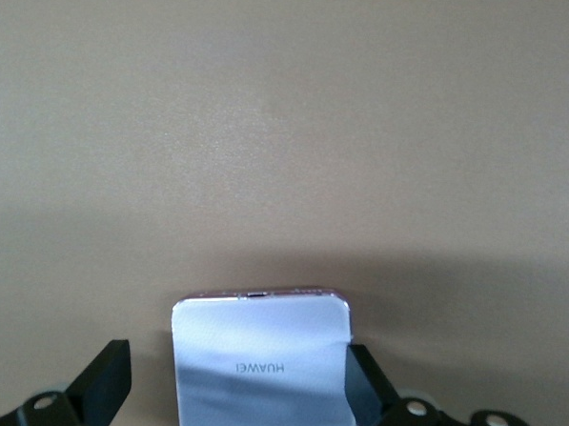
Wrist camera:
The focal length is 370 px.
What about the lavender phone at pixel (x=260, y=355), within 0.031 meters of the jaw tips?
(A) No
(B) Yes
B
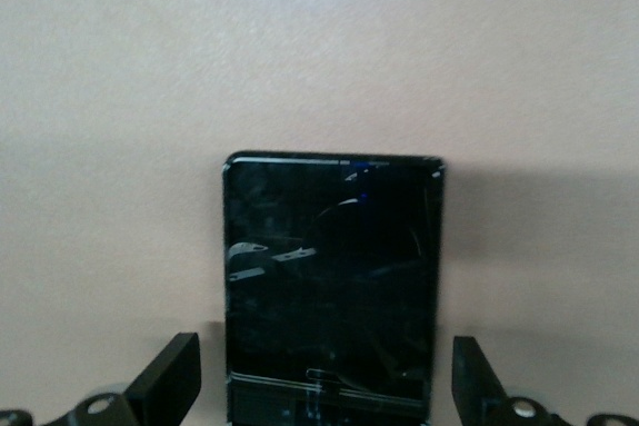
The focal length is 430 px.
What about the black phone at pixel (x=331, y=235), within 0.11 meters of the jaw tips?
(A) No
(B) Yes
B
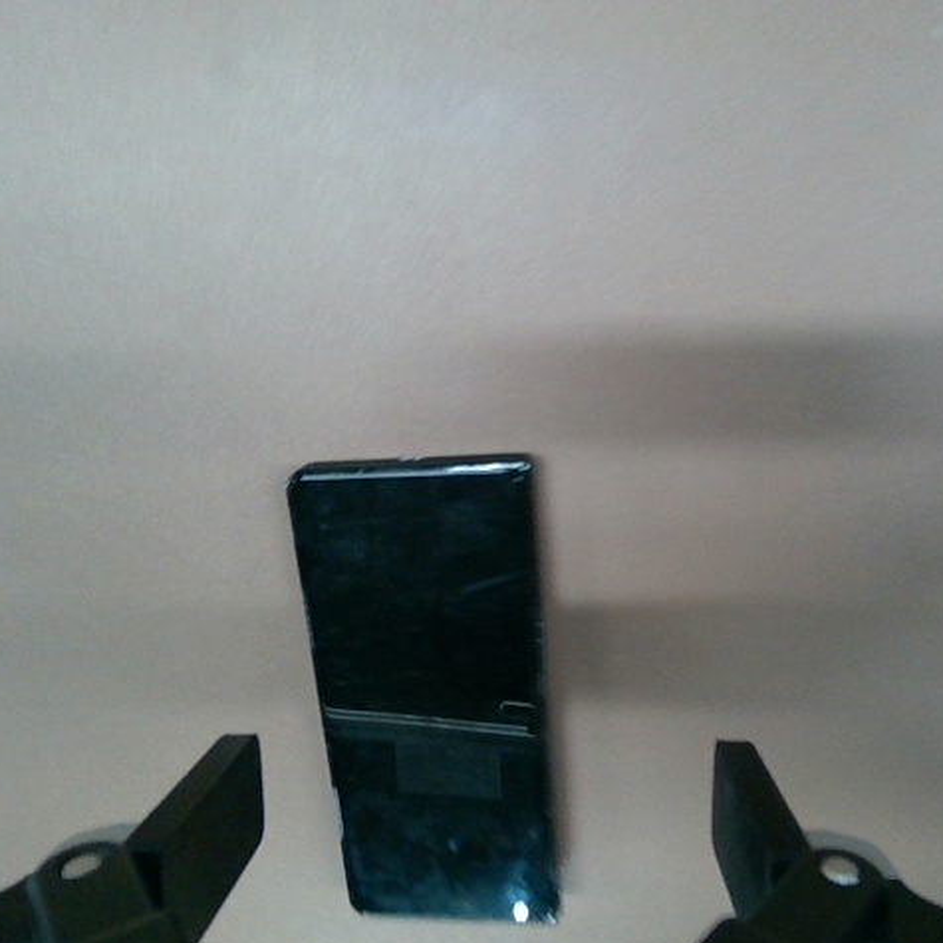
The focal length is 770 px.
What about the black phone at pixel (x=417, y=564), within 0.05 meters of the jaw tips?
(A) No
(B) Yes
A
